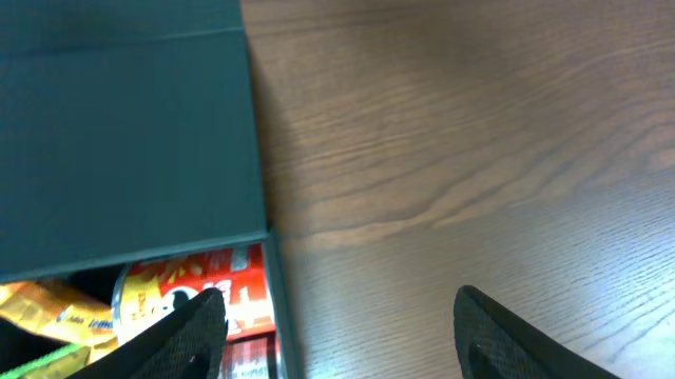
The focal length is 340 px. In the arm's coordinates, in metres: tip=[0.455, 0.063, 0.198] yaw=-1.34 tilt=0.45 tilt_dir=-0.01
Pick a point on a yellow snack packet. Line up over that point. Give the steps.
Yellow snack packet: at (45, 306)
Where the gripper would land: (308, 229)
Gap right in the picture ≈ -0.170 m
Gap up in the picture ≈ -0.043 m
Picture right, in the arm's axes = (cos(yaw), sin(yaw)) = (cos(-1.34), sin(-1.34)) = (0.229, -0.973)
Picture up, in the arm's axes = (-sin(yaw), cos(yaw)) = (0.973, 0.229)
Move = gap right × picture right + gap up × picture up = -0.170 × (0.229, -0.973) + (-0.043) × (0.973, 0.229) = (-0.081, 0.156) m
Target = tip + move = (0.455, 0.063) + (-0.081, 0.156) = (0.374, 0.219) m
Distance to move = √((-0.081)² + 0.156²) = 0.176 m
Lined up before moving (within 0.02 m)? 0.176 ≥ 0.02, so no
